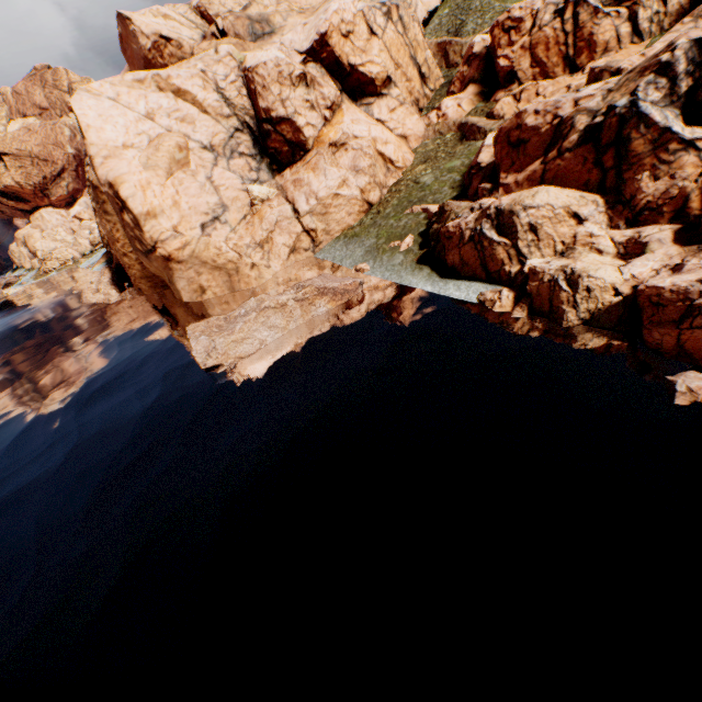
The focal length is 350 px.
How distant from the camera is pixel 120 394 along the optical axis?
23.5 m

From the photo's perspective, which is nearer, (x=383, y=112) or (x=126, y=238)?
(x=126, y=238)

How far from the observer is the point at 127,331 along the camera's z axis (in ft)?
108

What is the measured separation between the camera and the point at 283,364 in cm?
2094

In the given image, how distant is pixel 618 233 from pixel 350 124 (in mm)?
30331

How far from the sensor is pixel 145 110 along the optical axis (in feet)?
118

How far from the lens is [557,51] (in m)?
34.5

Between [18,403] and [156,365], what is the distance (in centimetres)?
1172

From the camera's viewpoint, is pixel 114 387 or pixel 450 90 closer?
pixel 114 387

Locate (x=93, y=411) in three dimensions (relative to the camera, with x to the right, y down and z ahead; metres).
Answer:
(-16.55, 3.92, 22.58)

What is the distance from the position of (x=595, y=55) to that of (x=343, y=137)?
2453 centimetres

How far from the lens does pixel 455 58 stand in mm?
49000

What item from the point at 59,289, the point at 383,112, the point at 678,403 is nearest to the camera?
the point at 678,403

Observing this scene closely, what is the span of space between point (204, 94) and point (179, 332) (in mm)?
27878

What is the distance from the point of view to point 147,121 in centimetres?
3575

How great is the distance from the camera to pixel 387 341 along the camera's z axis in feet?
65.4

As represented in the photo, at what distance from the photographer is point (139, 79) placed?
36.2 m

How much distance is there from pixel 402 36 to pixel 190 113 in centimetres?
2654

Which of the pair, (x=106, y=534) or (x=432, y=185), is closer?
(x=106, y=534)

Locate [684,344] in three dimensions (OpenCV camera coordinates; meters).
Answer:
(12.47, -0.23, 13.10)

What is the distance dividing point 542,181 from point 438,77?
127 ft

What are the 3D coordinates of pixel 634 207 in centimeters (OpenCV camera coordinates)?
(1388, -701, 1719)

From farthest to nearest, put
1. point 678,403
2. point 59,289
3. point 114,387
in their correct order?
1. point 59,289
2. point 114,387
3. point 678,403
